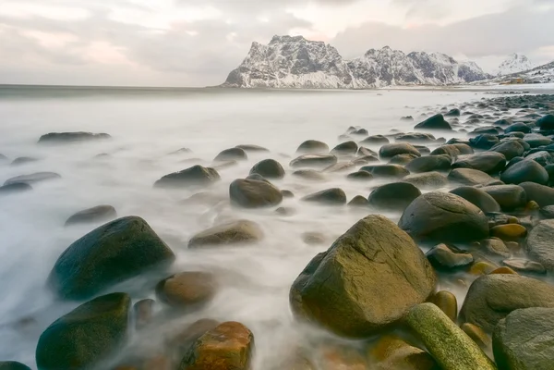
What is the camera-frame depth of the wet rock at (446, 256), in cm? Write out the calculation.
Edge pixels: (427, 251), (469, 265)
True size across the line of sight: about 34.2 cm
Size in the image = sqrt((469 - 427)^2 + (265 - 251)^2) = 44 px
Focal length: about 330 px
Depth = focal length * true size / size in the image = 330 * 34.2 / 44 = 256.5 cm
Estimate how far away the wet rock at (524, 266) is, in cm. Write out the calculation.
Edge pixels: (502, 262), (544, 267)
True size across the line of sight: about 32.4 cm
Size in the image = sqrt((544 - 502)^2 + (267 - 262)^2) = 42 px
Depth = focal length * true size / size in the image = 330 * 32.4 / 42 = 254.6 cm
